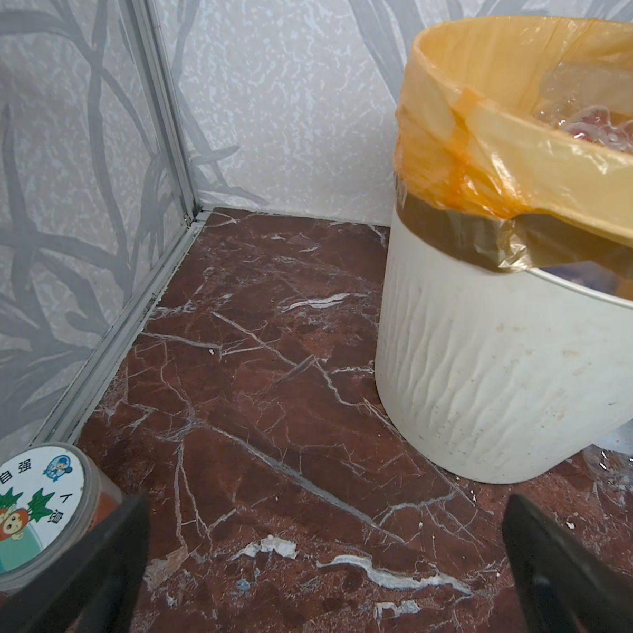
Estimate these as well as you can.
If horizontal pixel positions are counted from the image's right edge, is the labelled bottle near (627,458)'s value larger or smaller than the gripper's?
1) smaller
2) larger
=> 1) smaller
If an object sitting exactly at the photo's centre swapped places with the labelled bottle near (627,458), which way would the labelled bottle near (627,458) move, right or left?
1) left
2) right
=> 1) left
